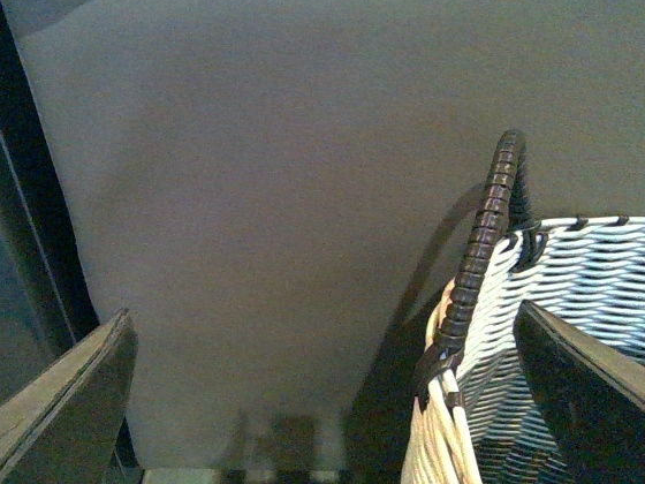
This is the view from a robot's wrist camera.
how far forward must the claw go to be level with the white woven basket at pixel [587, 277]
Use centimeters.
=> 18.4
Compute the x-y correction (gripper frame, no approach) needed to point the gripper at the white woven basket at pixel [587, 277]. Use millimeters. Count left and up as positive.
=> [-214, -133]
